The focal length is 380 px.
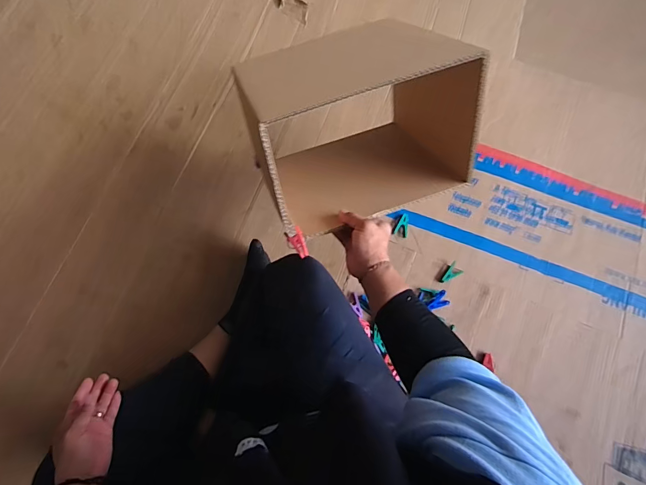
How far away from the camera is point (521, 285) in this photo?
0.800m

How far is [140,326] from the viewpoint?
72.7cm

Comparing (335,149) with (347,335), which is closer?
(347,335)

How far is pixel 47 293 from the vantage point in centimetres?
73.5

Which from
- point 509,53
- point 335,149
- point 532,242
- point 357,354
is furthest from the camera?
point 509,53

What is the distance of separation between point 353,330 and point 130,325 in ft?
1.467

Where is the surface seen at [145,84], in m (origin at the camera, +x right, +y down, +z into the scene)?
(-0.439, -0.389, 0.899)

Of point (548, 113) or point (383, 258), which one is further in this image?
point (548, 113)

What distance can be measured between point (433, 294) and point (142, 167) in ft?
2.258

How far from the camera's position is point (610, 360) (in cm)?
76.2

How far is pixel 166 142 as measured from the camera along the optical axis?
852mm

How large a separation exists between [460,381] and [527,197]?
2.024ft

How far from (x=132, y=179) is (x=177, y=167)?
0.103 m

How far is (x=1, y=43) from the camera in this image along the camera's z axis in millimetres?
890

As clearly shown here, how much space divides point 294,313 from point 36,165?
71.4cm

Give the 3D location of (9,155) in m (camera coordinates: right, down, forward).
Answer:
(-0.720, -0.198, 0.817)

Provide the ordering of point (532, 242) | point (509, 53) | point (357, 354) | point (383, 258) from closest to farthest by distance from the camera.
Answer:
1. point (383, 258)
2. point (357, 354)
3. point (532, 242)
4. point (509, 53)

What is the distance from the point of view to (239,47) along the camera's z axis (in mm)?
932

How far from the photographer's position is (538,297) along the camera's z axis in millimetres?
793

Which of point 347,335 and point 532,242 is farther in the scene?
point 532,242

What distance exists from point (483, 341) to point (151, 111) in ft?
2.928

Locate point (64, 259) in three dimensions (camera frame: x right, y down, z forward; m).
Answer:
(-0.546, 0.035, 0.761)

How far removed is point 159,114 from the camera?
87.7cm
